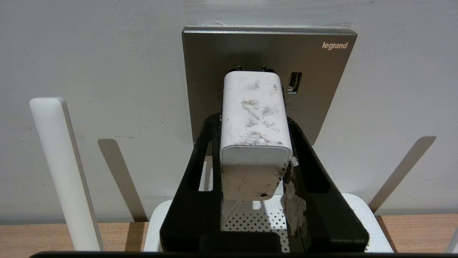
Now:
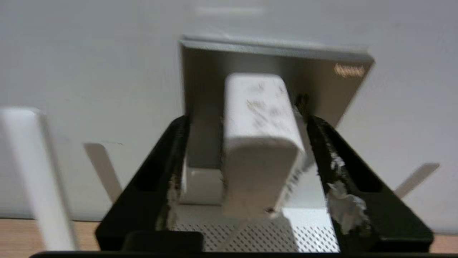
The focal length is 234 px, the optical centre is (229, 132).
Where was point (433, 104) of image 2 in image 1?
[419, 75]
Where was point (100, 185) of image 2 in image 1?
[113, 182]
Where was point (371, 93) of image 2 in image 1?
[360, 69]
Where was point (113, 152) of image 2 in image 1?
[125, 147]
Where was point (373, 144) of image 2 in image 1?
[368, 120]
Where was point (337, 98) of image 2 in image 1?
[328, 74]
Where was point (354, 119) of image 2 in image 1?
[347, 96]
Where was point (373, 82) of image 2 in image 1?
[359, 58]
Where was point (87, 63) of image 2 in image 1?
[100, 59]
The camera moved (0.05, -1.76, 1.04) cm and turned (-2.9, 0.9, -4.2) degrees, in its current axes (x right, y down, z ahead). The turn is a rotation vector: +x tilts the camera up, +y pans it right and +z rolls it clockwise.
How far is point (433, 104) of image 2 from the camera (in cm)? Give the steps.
In image 1: (419, 75)
Lens distortion: small
Without the rotation = (419, 75) rotated by (2.9, -0.9, 4.2) degrees = (419, 77)
Parallax in y = 77 - 104 = -27 px
Pixels from centre = 77 - 132 = -55 px
Depth = (focal length · move down - pixels from centre · move ahead) / parallax = (234 · (-1.76) - (-55) · 1.04) / (-27) = (-411.84 - (-57.2)) / (-27) = -354.64 / (-27) = 13.1 cm
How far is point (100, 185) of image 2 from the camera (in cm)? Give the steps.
In image 1: (113, 182)
Lens distortion: small
Without the rotation = (113, 182) rotated by (2.9, -0.9, 4.2) degrees = (106, 161)
Parallax in y = 161 - 185 = -24 px
Pixels from centre = 161 - 132 = 29 px
Depth = (focal length · move down - pixels from centre · move ahead) / parallax = (234 · (-1.76) - 29 · 1.04) / (-24) = (-411.84 - 30.16) / (-24) = -442 / (-24) = 18.4 cm
